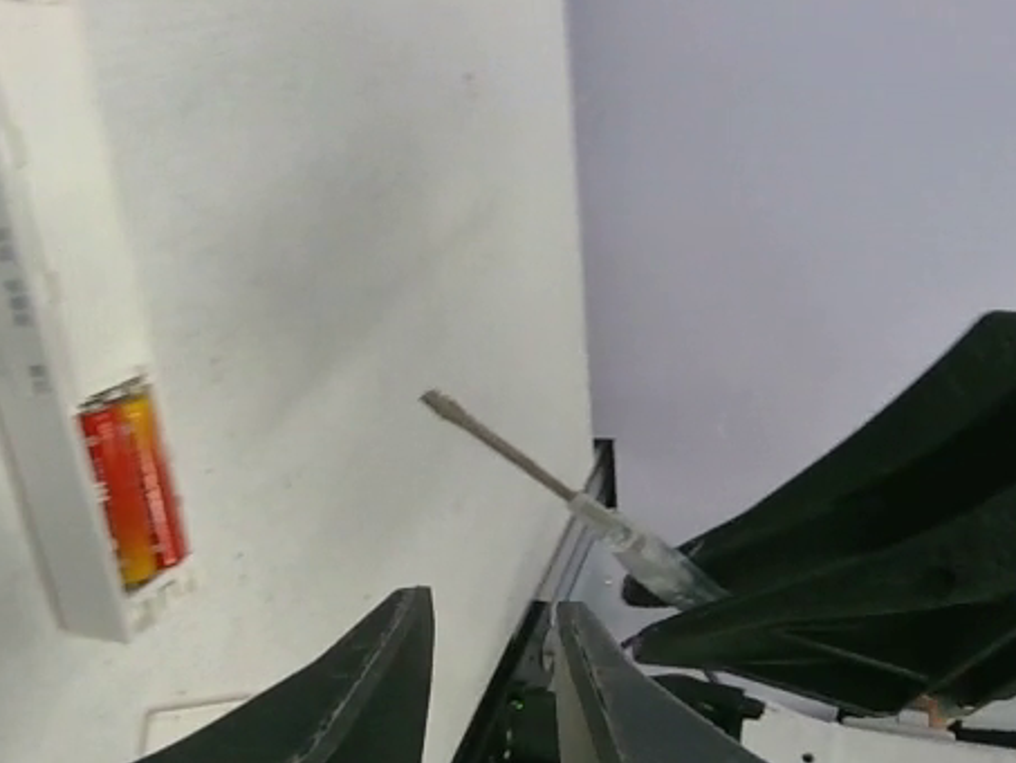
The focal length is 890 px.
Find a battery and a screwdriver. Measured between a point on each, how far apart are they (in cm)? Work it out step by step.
Battery: pixel (104, 425), depth ≈ 19.3 cm
Screwdriver: pixel (662, 568), depth ≈ 22.4 cm
Difference across the image ≈ 13.2 cm
Depth difference = 22.4 - 19.3 = 3.1 cm
Total distance = √(difference across the image² + depth difference²) = √(13.2² + 3.1²) = 13.6 cm
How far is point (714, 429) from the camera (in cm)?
74.3
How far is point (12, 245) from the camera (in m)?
0.17
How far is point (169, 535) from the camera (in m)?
0.22
